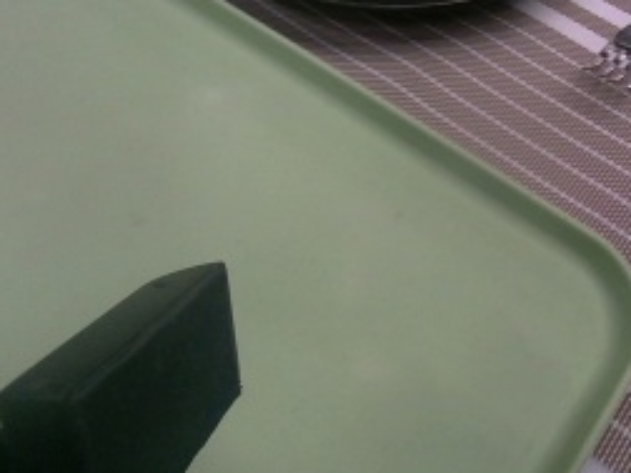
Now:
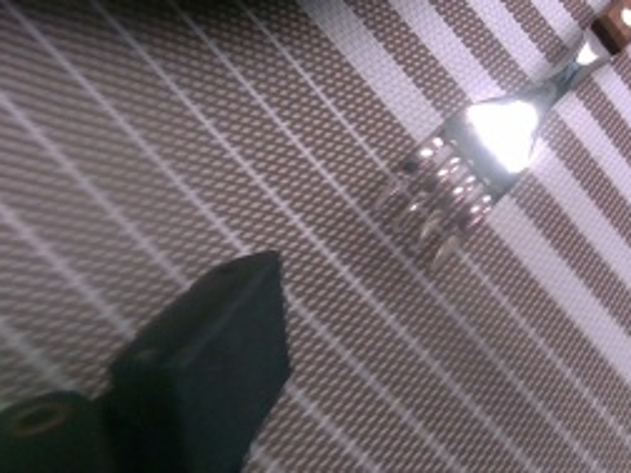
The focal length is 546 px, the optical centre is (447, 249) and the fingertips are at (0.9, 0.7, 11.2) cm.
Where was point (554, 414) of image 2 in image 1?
out of view
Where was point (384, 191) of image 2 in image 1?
[585, 78]
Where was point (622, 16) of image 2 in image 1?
out of view
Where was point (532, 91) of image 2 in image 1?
out of view
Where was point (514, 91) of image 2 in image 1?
out of view
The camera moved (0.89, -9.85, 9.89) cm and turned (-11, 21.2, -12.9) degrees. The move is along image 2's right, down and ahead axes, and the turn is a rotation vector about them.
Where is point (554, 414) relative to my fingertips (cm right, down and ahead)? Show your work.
Same point in image 1: out of view, so can't triangulate
Depth: about 13.5 cm
Right of the camera = (x - centre x) * depth / focal length = (554 - 447) * 13.5 / 546 = 2.6 cm
Down from the camera = (y - centre y) * depth / focal length = (414 - 249) * 13.5 / 546 = 4.1 cm
From the fingertips = (right, down, depth) - fingertips = (2.6, 4.1, 13.5) - (0.9, 0.7, 11.2) = (1.7, 3.4, 2.3) cm
Between the fingers? no
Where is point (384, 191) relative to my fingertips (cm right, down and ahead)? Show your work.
Same point in image 1: (585, 78)
Lens distortion: small
With the camera's turn undone = (585, 78) rotated by (11, -21.2, 12.9) degrees = (432, -22)
Disparity in y = -22 - 191 = -213 px
Pixels from centre = -22 - 249 = -271 px
Depth = (focal length * move down - pixels from centre * move ahead) / disparity = (546 * (-9.85) - (-271) * 9.89) / (-213) = (-5378.1 - (-2680.19)) / (-213) = -2697.91 / (-213) = 12.7 cm
Right of the camera = (x - centre x) * depth / focal length = (384 - 447) * 12.7 / 546 = -1.5 cm
Down from the camera = (y - centre y) * depth / focal length = (191 - 249) * 12.7 / 546 = -1.3 cm
From the fingertips = (right, down, depth) - fingertips = (-1.5, -1.3, 12.7) - (0.9, 0.7, 11.2) = (-2.4, -2.0, 1.5) cm
Between the fingers? no
